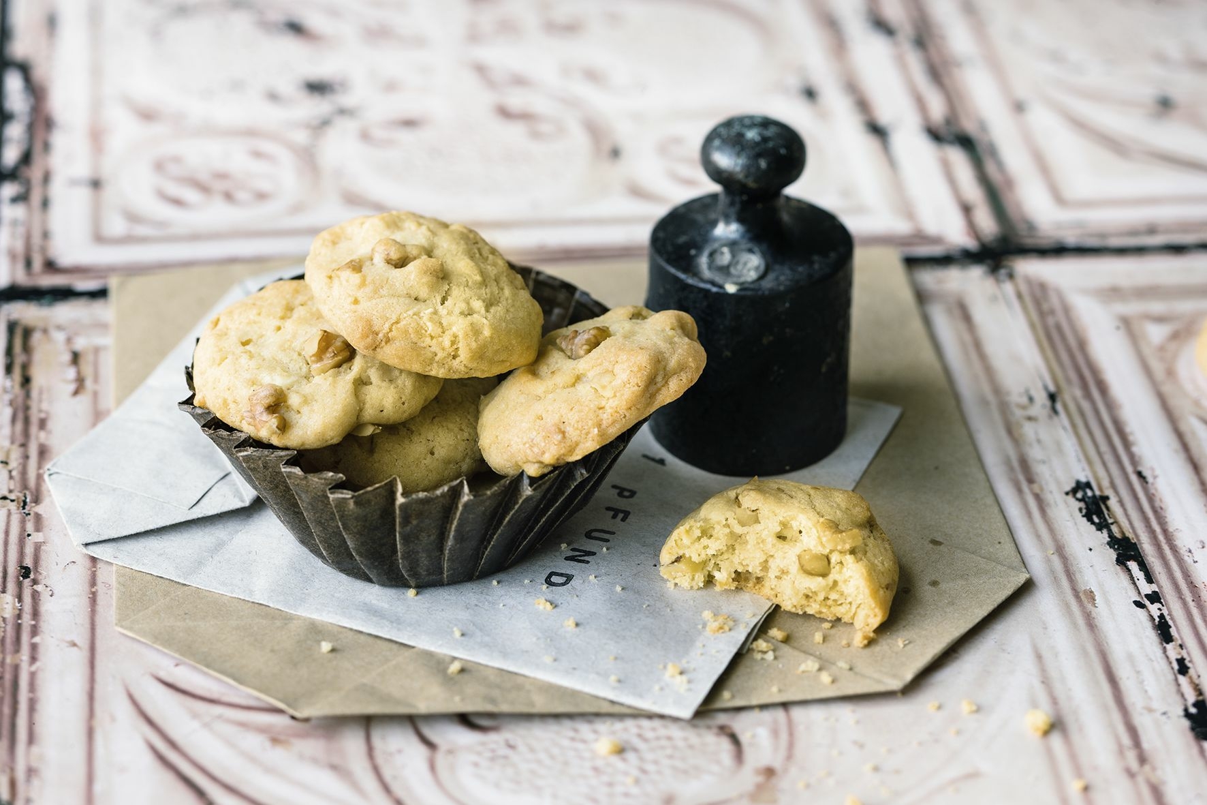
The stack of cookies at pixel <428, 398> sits 49.5 centimetres from the camera.
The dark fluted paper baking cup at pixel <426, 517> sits 48.3 centimetres from the camera.
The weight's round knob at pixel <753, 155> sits 51.6 centimetres from the camera.
